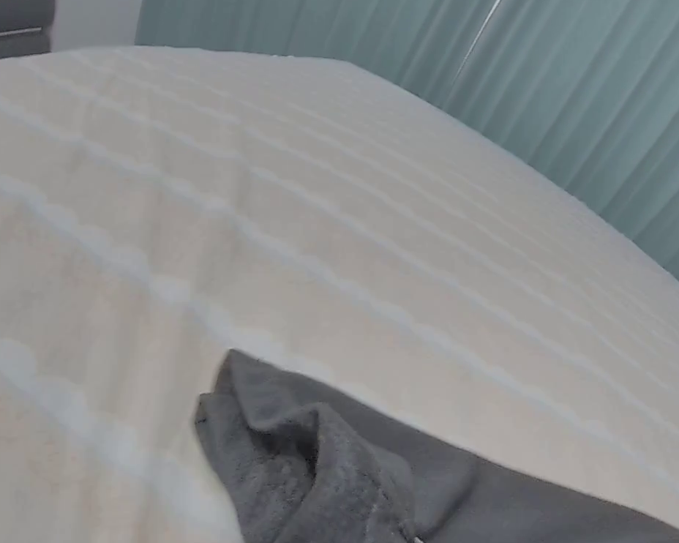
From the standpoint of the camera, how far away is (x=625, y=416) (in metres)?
0.250

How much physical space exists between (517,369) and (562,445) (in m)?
0.062

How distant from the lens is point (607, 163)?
127.8cm

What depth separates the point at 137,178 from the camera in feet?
0.819

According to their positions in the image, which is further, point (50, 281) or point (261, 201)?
point (261, 201)

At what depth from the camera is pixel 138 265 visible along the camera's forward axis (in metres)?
0.190

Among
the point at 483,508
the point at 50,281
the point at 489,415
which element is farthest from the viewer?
the point at 489,415

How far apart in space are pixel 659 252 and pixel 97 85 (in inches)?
73.63

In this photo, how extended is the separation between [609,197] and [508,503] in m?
1.606

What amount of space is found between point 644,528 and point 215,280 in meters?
0.282

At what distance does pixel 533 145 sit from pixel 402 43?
2.094 feet

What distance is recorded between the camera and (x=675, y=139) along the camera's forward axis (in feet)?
3.688

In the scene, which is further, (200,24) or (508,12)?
(200,24)

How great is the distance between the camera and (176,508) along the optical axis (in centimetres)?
10.7

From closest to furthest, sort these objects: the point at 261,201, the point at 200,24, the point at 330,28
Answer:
1. the point at 261,201
2. the point at 330,28
3. the point at 200,24

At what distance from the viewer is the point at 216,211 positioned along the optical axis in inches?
9.84

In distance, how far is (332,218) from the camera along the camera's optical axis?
30.2cm

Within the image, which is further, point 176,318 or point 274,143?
point 274,143

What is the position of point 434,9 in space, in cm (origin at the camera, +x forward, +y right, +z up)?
(130.4, 33.4, 100.8)

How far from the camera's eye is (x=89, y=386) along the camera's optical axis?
0.131m

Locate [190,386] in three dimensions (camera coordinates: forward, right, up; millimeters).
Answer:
(149, -63, -46)

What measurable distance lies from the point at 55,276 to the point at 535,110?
1.574 meters

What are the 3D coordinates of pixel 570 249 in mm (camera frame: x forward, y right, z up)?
(545, 363, 46)
